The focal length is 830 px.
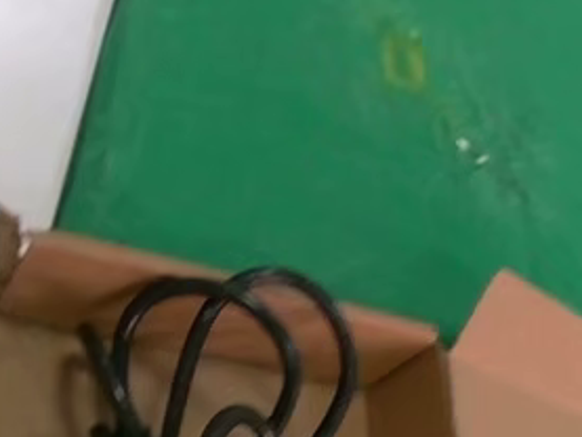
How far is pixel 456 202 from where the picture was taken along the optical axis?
479 millimetres

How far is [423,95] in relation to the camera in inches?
20.13

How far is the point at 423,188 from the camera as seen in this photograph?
0.47 metres

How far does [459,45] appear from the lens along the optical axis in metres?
0.56

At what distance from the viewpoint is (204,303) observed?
0.30 m

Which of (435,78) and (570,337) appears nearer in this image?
(570,337)

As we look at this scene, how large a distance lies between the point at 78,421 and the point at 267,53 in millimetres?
237

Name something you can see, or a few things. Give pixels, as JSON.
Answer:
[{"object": "cable", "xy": [236, 410]}]

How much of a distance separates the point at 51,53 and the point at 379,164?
0.594ft

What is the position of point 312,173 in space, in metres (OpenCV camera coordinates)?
(0.011, -0.023, 0.431)

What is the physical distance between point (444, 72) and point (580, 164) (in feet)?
0.39

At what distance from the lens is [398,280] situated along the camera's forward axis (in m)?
0.42

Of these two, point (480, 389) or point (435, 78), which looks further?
point (435, 78)

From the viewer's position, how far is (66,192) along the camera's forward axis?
1.159 feet

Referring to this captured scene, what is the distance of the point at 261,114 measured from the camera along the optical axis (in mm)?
432

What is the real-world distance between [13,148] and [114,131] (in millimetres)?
47

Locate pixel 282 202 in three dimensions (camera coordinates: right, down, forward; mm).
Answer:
(-4, -7, 410)

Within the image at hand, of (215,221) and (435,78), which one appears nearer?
(215,221)
